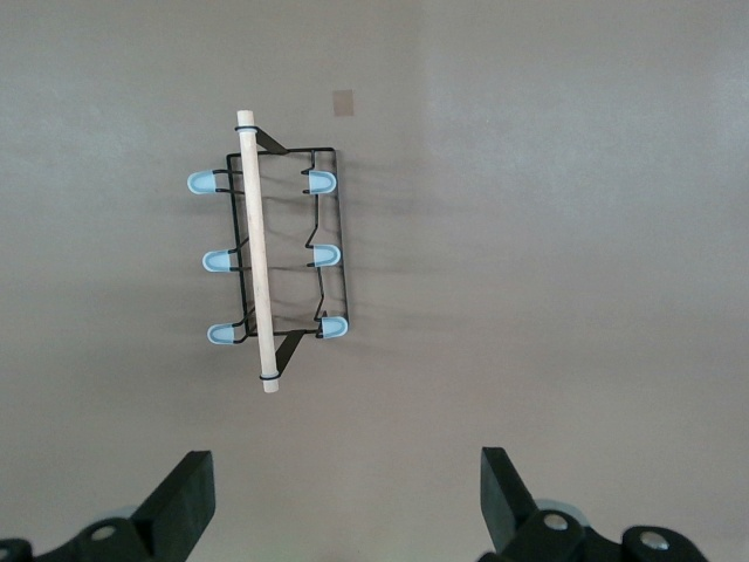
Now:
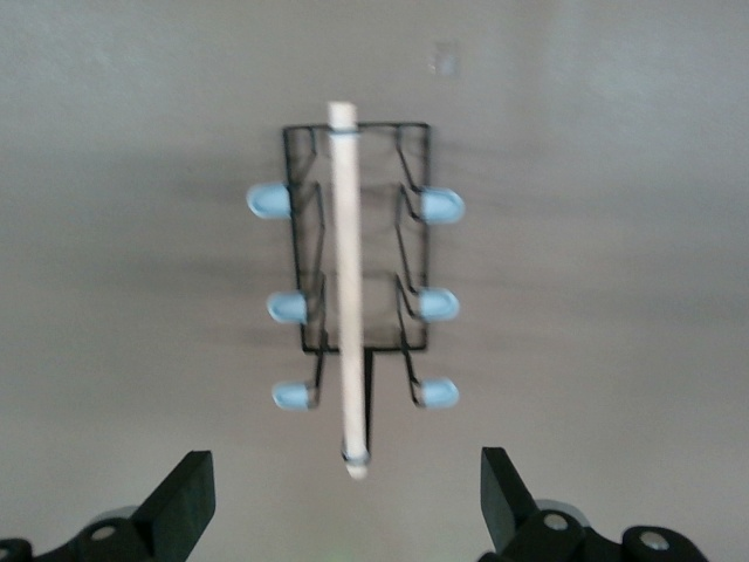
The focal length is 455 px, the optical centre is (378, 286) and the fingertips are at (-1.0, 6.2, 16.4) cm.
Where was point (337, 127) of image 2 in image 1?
[241, 125]
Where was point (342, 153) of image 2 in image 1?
[244, 142]
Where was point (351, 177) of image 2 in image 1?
[251, 156]
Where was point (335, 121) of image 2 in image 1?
[240, 122]
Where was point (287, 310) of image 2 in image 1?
[216, 264]
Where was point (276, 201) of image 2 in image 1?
[207, 182]
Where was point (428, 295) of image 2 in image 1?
[320, 247]
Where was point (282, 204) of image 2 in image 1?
[212, 183]
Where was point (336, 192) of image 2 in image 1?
[243, 170]
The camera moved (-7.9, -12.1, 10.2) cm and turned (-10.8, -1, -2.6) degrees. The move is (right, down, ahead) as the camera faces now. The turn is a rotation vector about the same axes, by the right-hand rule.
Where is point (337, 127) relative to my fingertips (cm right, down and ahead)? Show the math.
In image 1: (241, 125)
Lens distortion: small
Corrected for the turn = (241, 125) rotated by (10.8, 1, 2.6) degrees = (248, 15)
Shift in y = 15 - 127 = -112 px
Pixels from centre = 15 - 286 = -271 px
Depth = (focal length * move down - pixels from centre * move ahead) / shift = (455 * (-12.1) - (-271) * 10.2) / (-112) = (-5505.5 - (-2764.2)) / (-112) = -2741.3 / (-112) = 24.5 cm
Right of the camera = (x - centre x) * depth / focal length = (337 - 378) * 24.5 / 455 = -2.2 cm
Down from the camera = (y - centre y) * depth / focal length = (127 - 286) * 24.5 / 455 = -8.6 cm
Offset = (right, down, depth) - fingertips = (-2.2, -8.6, 24.5) - (-1.0, 6.2, 16.4) = (-1.2, -14.8, 8.1) cm
Between the fingers? no
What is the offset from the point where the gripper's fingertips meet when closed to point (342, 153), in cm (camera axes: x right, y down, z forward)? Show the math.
In image 1: (244, 142)
Lens distortion: small
Corrected for the turn = (244, 142) rotated by (10.8, 1, 2.6) degrees = (251, 35)
Shift in y = 35 - 153 = -118 px
Pixels from centre = 35 - 286 = -251 px
Depth = (focal length * move down - pixels from centre * move ahead) / shift = (455 * (-12.1) - (-251) * 10.2) / (-118) = (-5505.5 - (-2560.2)) / (-118) = -2945.3 / (-118) = 25.0 cm
Right of the camera = (x - centre x) * depth / focal length = (342 - 378) * 25.0 / 455 = -2.0 cm
Down from the camera = (y - centre y) * depth / focal length = (153 - 286) * 25.0 / 455 = -7.3 cm
Offset = (right, down, depth) - fingertips = (-2.0, -7.3, 25.0) - (-1.0, 6.2, 16.4) = (-1.0, -13.5, 8.6) cm
Between the fingers? no
